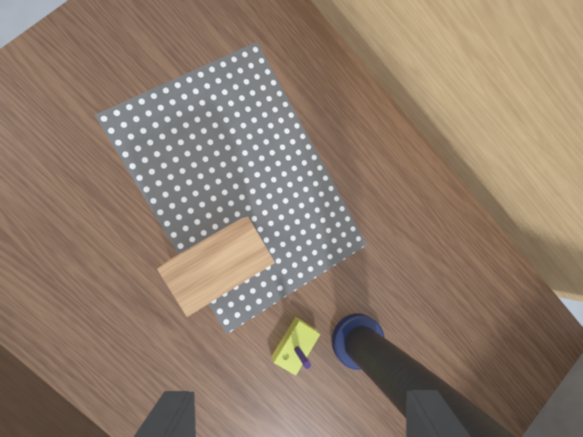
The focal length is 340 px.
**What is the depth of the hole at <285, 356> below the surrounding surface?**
0.5cm

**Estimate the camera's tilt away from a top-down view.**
13 deg

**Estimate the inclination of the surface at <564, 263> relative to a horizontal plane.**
90 deg

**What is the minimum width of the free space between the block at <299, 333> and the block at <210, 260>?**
11.8cm

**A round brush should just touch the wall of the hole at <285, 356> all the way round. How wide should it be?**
1.1cm

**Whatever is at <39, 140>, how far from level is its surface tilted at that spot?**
0 deg

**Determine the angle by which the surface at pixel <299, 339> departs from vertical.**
90 deg

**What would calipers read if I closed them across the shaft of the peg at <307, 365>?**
1.1cm

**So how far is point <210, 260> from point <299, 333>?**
20.8cm

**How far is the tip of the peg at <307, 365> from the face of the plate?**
6.1cm

